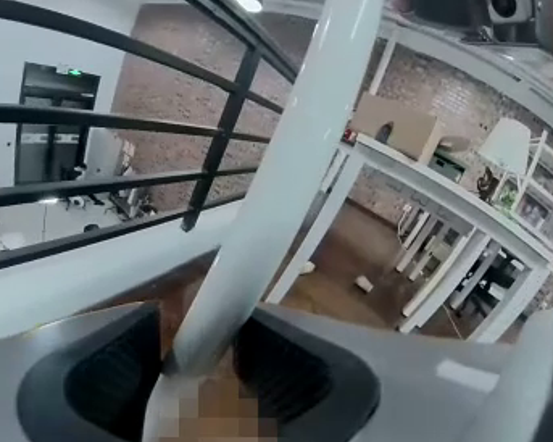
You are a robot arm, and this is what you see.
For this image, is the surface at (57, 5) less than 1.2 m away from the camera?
no
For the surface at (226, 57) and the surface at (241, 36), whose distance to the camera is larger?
the surface at (226, 57)
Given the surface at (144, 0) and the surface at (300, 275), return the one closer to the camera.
the surface at (300, 275)
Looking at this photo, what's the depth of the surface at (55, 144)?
4.21 m
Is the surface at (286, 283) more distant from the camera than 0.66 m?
yes
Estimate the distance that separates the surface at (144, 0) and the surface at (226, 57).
3.23 m
